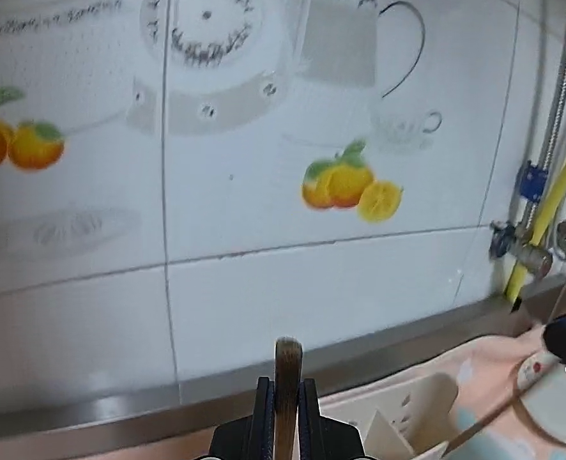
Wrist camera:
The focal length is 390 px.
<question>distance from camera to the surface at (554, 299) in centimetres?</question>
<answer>around 54.9 cm</answer>
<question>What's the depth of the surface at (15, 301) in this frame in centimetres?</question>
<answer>around 21.5 cm</answer>
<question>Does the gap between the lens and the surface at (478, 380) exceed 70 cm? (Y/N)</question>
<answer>N</answer>
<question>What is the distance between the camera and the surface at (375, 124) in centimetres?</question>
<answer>around 29.1 cm</answer>
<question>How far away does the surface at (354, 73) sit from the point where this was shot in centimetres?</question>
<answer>around 26.6 cm</answer>
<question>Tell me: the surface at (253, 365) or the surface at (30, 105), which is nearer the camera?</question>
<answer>the surface at (30, 105)</answer>
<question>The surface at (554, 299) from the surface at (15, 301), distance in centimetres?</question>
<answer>around 72.6 cm</answer>
